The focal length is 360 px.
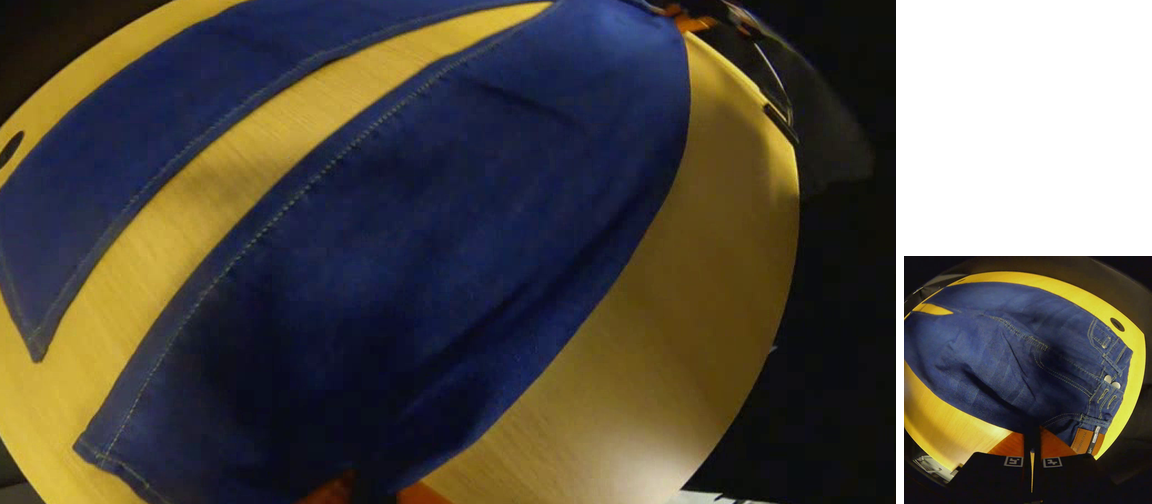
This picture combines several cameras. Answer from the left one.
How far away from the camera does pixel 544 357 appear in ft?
0.449

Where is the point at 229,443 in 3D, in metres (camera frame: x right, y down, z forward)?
(-0.089, 0.088, 0.106)

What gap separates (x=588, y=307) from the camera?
5.59 inches

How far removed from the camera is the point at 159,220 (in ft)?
0.447

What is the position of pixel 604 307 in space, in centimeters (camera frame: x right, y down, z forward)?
(7.0, 2.4, 14.4)

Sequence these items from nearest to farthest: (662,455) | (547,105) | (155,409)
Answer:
1. (155,409)
2. (662,455)
3. (547,105)

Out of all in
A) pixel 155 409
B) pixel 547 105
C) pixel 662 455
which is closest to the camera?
pixel 155 409

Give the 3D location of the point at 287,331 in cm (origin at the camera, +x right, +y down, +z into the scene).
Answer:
(-6.4, 3.5, 12.8)

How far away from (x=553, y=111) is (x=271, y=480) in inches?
10.01

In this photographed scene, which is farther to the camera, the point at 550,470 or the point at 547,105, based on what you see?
the point at 547,105

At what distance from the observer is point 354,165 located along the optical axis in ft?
0.511

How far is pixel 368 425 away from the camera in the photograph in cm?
12.2

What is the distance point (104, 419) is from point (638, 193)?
317mm

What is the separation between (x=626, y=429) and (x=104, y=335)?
26.8cm

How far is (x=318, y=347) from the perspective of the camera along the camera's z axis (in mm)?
129

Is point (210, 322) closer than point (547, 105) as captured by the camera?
Yes

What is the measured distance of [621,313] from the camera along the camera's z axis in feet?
0.478

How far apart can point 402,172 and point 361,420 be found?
0.406 ft

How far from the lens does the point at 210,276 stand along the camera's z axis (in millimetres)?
128

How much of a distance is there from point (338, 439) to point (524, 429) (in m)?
0.078

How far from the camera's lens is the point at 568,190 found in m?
0.168

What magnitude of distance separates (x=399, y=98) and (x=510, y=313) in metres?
0.134
